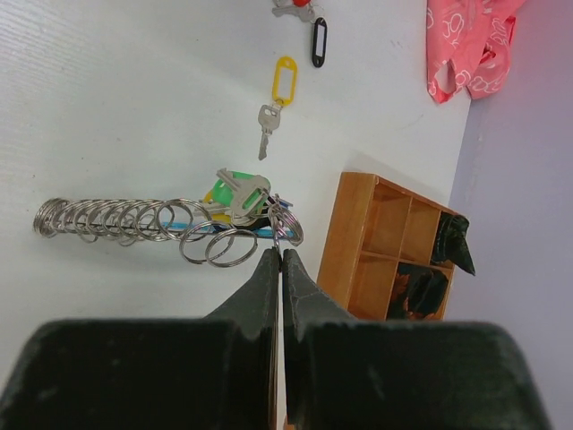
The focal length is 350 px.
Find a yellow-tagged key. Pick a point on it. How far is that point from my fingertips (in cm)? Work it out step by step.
Where the fingertips would meet: pixel (282, 255), depth ≈ 14.9 cm
Yellow-tagged key: pixel (285, 72), depth ≈ 34.4 cm
Ahead = object depth - fingertip depth = 34.4 - 14.9 = 19.5 cm
Right of the fingertips ≈ 0.1 cm
Down from the fingertips ≈ -15.9 cm
Total distance = sqrt(ahead^2 + right^2 + down^2) = sqrt(19.5^2 + 0.1^2 + (-15.9)^2) = 25.2 cm
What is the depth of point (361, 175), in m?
0.399
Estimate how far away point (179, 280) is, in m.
0.306
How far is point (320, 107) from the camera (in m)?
0.384
